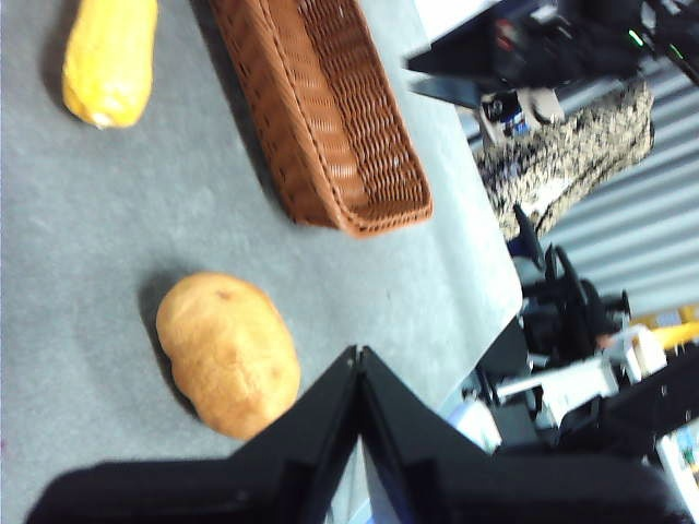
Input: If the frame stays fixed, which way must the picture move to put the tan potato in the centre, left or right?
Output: Right
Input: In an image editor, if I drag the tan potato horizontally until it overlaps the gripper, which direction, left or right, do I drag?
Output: Right
